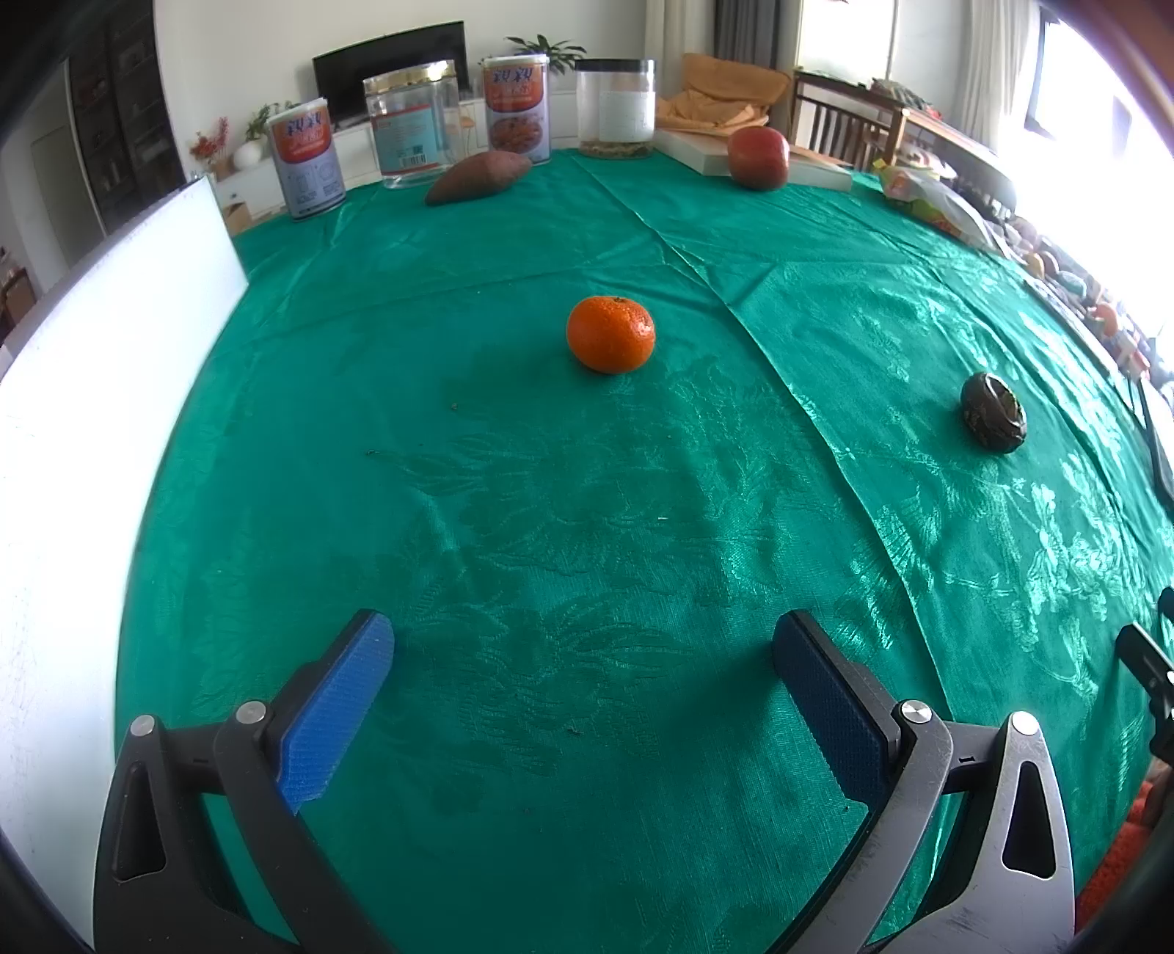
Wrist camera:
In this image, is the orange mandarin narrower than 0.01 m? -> nope
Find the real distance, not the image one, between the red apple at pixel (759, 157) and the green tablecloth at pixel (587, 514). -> 0.369 m
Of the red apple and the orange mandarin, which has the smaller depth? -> the orange mandarin
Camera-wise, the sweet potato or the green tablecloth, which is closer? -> the green tablecloth
